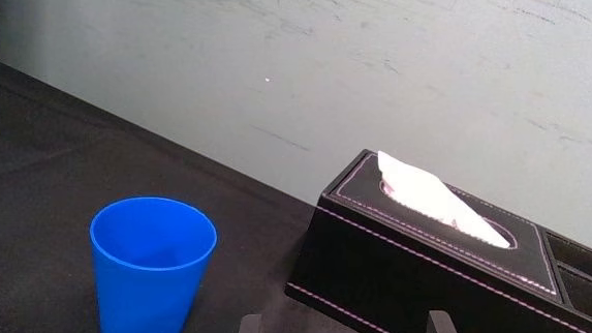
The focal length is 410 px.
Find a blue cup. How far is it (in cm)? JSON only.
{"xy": [151, 279], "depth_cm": 19.4}
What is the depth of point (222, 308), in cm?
29.2
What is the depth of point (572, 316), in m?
0.25
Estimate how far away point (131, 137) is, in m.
0.46
